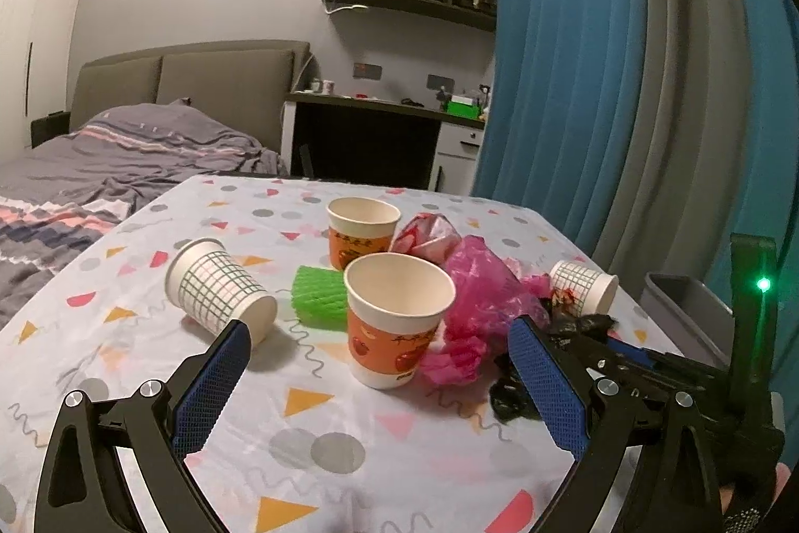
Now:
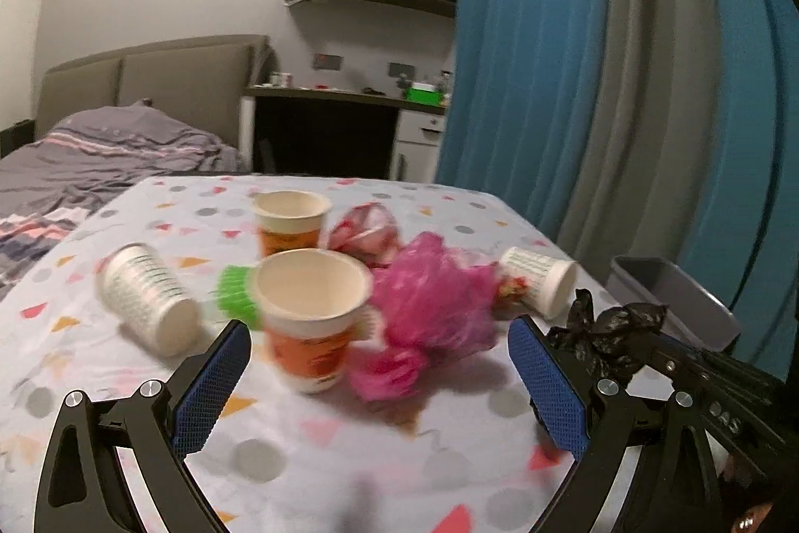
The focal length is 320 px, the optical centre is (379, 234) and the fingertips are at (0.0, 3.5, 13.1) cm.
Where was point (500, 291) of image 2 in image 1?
[551, 301]
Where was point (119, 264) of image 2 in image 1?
[192, 258]
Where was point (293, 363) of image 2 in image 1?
[377, 360]
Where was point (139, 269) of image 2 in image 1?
[216, 265]
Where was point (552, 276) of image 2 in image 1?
[596, 289]
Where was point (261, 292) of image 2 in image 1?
[354, 292]
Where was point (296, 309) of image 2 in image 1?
[392, 309]
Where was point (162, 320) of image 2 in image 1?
[243, 315]
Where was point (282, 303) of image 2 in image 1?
[377, 303]
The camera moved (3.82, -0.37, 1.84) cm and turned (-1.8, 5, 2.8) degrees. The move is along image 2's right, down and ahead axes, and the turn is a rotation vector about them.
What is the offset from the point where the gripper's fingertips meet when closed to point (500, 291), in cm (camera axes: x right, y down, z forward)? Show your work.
Same point in image 1: (551, 301)
Lens distortion: too large to triangulate
Depth ≈ 29.0 cm
Right of the camera ≈ 11.7 cm
Down from the camera ≈ 5.5 cm
Offset = (right, down, depth) − fingertips = (11.7, 5.5, 29.0) − (0.0, 3.5, 13.1) = (11.7, 2.0, 15.9) cm
Would the fingertips close on that exact spot? no
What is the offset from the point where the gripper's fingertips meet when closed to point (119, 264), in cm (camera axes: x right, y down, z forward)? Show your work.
Same point in image 1: (192, 258)
Lens distortion: too large to triangulate
Depth ≈ 18.3 cm
Right of the camera ≈ -19.9 cm
Down from the camera ≈ 2.3 cm
Offset = (right, down, depth) − fingertips = (-19.9, 2.3, 18.3) − (0.0, 3.5, 13.1) = (-19.9, -1.2, 5.2) cm
Would the fingertips close on that exact spot? no
